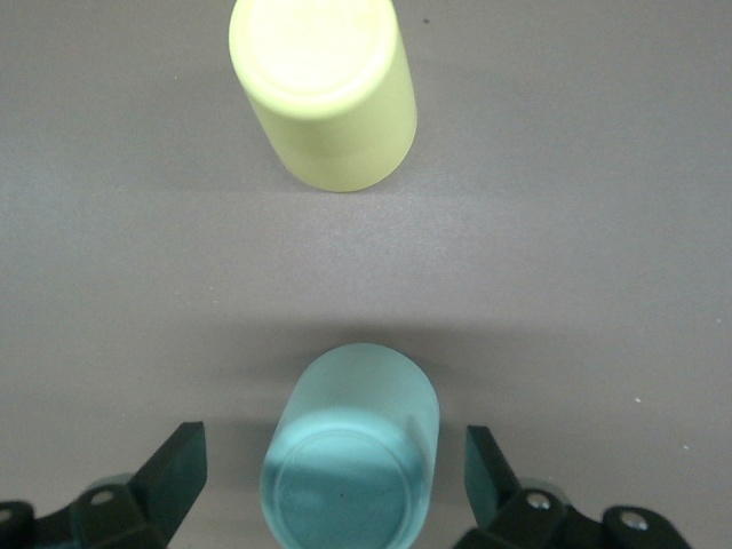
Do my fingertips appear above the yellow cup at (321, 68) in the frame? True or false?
False.
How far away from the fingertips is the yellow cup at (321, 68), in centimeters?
Something like 12.8 centimeters.
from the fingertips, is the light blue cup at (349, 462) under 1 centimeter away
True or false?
False
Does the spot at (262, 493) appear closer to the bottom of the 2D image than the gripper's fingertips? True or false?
True.
